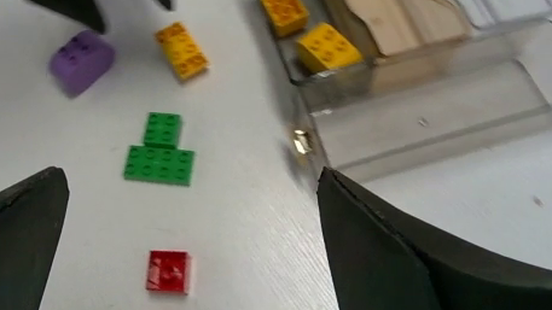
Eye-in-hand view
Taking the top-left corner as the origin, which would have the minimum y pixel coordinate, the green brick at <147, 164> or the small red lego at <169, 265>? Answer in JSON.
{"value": "the green brick"}
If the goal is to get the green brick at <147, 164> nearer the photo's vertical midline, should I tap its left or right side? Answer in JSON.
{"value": "left"}
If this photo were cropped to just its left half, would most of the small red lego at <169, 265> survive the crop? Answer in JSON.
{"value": "yes"}
